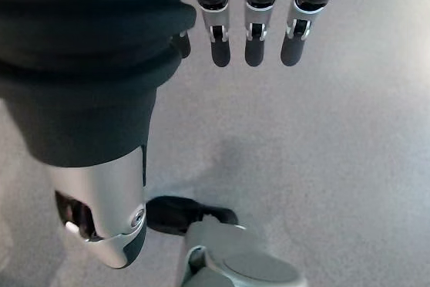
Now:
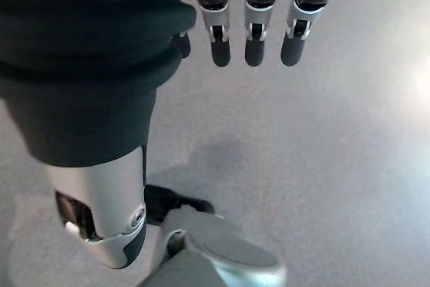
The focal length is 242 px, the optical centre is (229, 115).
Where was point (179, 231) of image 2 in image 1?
[200, 248]
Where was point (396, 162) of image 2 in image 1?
[424, 143]
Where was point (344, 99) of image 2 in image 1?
[358, 85]
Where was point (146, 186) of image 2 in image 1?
[166, 196]
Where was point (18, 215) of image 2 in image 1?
[56, 239]
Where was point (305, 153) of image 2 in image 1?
[324, 146]
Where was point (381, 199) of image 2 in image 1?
[412, 184]
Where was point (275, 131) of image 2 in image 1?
[289, 128]
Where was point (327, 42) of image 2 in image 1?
[332, 27]
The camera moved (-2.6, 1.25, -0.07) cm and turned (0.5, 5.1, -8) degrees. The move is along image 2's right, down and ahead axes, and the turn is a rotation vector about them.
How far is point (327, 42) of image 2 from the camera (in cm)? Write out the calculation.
In image 1: (332, 27)
Lens distortion: small
Corrected for the turn = (332, 27) rotated by (-0.5, -5.1, 8) degrees = (318, 46)
Disparity in x = 318 - 327 = -9 px, too small to triangulate
Estimated depth ~ 69.8 cm
